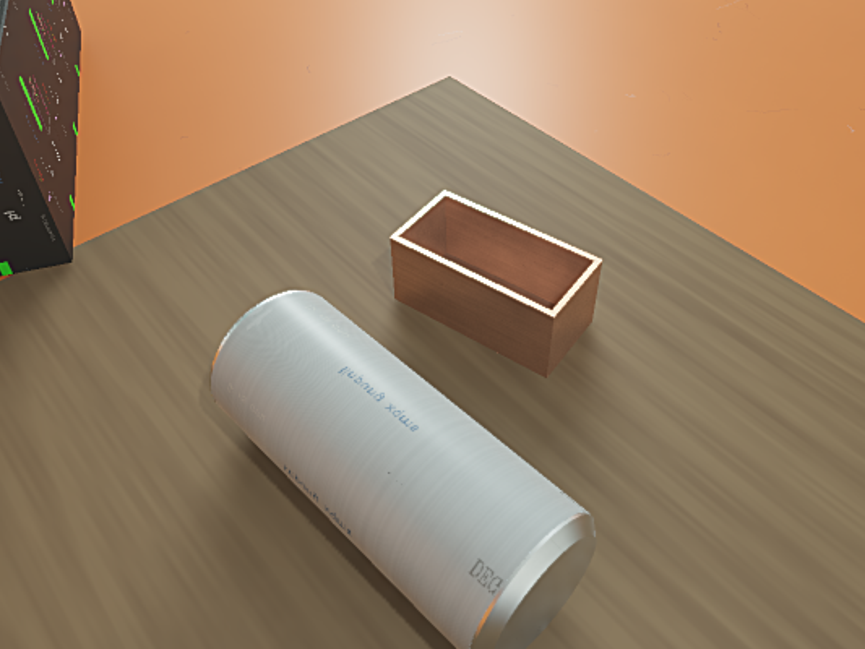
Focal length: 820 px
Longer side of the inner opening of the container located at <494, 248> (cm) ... 7.2 cm
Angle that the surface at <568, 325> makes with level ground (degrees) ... 90°
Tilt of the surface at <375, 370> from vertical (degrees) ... 70°
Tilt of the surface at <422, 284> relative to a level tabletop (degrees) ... 90°
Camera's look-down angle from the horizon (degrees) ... 47°
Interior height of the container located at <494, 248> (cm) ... 3.3 cm
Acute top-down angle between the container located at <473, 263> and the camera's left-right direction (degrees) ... 36°
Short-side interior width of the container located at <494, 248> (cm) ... 3.3 cm
